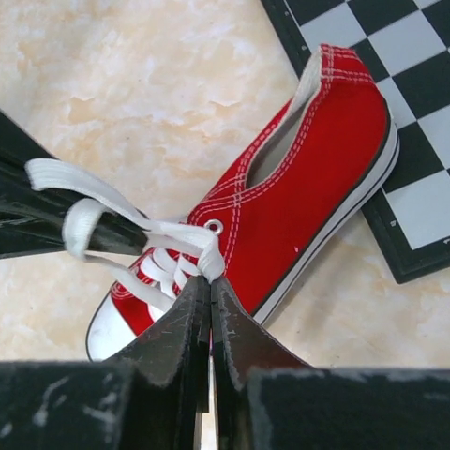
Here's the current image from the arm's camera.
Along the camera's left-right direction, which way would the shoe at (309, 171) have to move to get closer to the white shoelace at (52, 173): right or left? left
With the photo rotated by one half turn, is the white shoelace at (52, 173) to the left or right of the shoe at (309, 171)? right
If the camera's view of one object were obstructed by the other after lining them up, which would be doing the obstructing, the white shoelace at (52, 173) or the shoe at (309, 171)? the white shoelace
